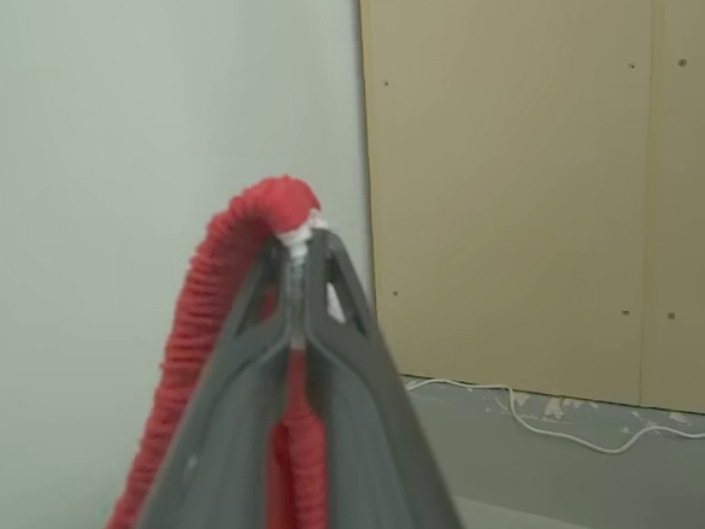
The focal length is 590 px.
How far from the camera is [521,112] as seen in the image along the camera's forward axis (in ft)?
4.081

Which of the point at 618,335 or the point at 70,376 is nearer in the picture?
the point at 70,376

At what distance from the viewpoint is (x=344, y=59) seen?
125.7 cm

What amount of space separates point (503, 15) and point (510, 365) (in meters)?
0.772

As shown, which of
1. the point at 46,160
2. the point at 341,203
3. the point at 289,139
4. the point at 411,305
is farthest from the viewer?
the point at 411,305

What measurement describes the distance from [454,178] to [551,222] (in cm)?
21.9

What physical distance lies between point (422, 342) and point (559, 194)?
18.56 inches

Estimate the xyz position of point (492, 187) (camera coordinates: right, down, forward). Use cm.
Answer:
(30.1, -17.0, 131.2)

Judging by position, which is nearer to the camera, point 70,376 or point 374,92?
point 70,376

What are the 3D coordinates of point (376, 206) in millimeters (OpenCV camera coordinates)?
(55, -139, 1413)

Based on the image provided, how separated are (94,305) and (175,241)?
16.0 centimetres

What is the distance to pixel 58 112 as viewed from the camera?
596 millimetres

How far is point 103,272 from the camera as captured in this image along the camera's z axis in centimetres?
67.5

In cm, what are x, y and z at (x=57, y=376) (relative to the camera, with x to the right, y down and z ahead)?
(-32.0, 12.3, 62.4)

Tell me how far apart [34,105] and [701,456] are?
1.252 meters

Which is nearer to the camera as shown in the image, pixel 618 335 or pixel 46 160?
pixel 46 160

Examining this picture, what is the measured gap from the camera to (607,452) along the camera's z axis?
120.4 centimetres

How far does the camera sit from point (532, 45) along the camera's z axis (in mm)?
1195

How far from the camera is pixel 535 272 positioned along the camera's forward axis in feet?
4.378

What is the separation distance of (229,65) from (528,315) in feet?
2.833

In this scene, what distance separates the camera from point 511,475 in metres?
1.149

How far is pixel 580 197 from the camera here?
4.118 ft

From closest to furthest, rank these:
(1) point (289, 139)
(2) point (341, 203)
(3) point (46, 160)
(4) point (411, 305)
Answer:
(3) point (46, 160) < (1) point (289, 139) < (2) point (341, 203) < (4) point (411, 305)
